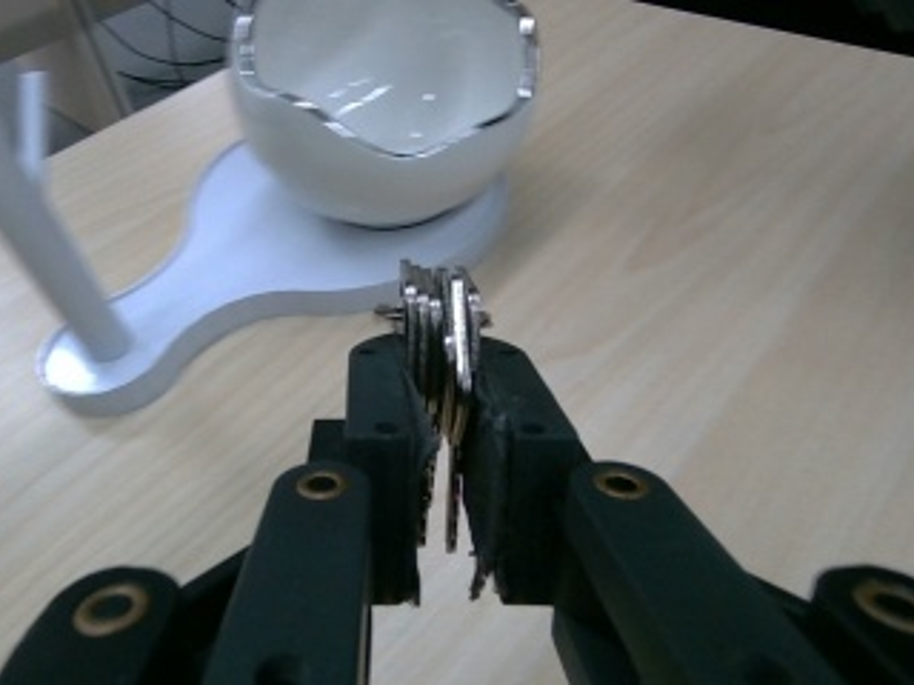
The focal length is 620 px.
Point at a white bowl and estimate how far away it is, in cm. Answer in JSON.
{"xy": [384, 87], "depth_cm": 31.3}
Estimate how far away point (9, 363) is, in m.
0.282
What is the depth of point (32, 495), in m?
0.235
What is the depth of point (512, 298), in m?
0.279
